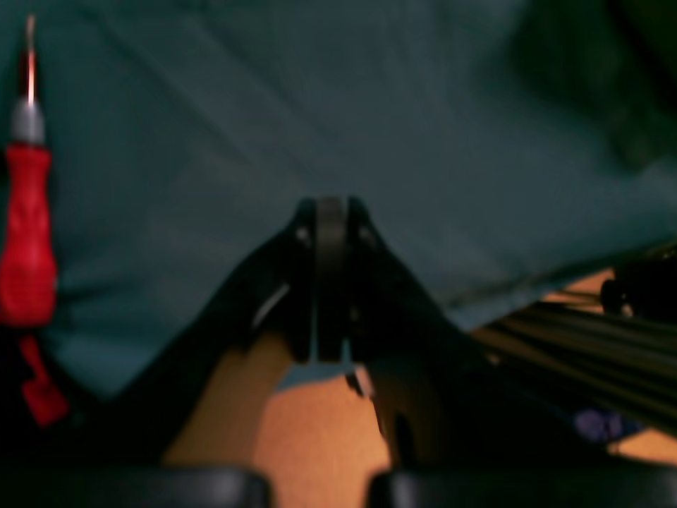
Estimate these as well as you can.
- more distant: point (671,352) or point (324,23): Point (671,352)
- d(point (103,196), point (73,354)): 7.5 centimeters
- straight-line distance point (173,156) to point (395,63): 12.7 centimeters
- deeper of point (662,110) and point (103,196): Point (662,110)
- camera proximity point (73,354) vs point (395,63): Point (73,354)
- lens-to-point (173,156) distance: 18.7 centimeters
